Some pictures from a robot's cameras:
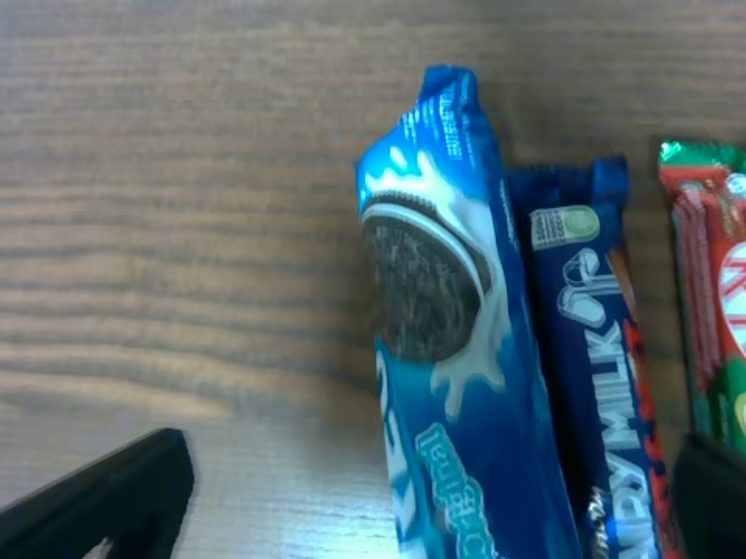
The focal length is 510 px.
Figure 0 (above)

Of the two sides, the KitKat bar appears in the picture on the right.
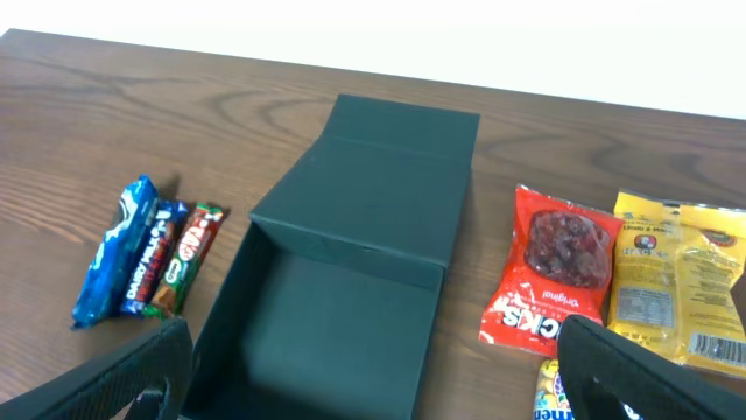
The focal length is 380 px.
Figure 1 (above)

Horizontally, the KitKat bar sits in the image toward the left.
